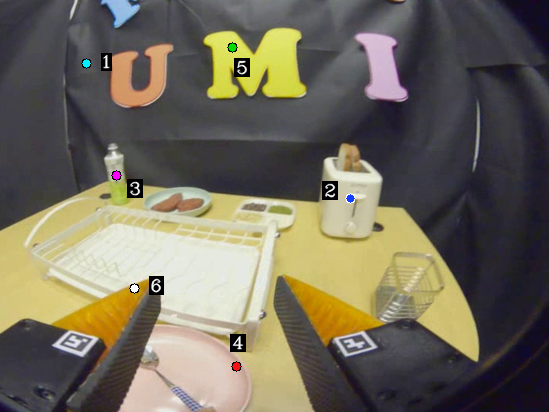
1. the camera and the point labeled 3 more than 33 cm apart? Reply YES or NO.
YES.
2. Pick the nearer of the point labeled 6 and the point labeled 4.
The point labeled 6.
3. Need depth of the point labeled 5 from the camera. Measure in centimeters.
68.2 cm.
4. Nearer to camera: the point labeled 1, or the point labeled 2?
The point labeled 2.
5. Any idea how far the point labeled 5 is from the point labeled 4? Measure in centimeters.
97.4 cm.
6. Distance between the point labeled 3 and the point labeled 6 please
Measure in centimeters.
64.6 cm.
